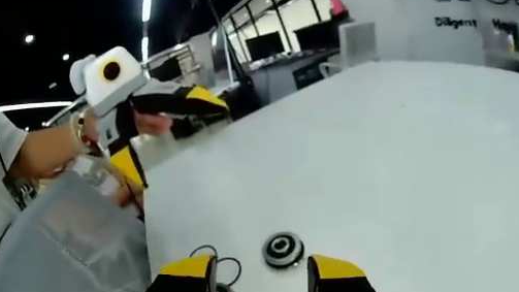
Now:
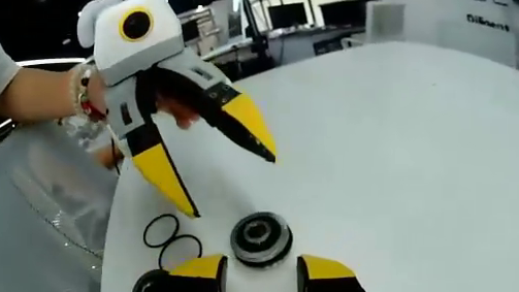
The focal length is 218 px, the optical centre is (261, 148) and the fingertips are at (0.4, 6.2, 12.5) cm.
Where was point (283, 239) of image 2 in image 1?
[299, 247]
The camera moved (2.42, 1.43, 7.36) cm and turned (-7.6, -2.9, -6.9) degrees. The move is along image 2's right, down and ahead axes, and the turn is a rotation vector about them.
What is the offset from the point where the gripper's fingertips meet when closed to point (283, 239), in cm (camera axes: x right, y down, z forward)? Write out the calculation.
Match in image 1: (299, 247)
Lens distortion: too large to triangulate
Depth by eye: about 13.3 cm
Right of the camera: about 1.4 cm
Down from the camera: about 6.0 cm
From the fingertips = (right, down, depth) - fingertips = (1.4, 6.0, 13.3) - (0.4, 6.2, 12.5) = (1.0, -0.2, 0.8) cm
If I closed now, would that point be between the fingertips? maybe
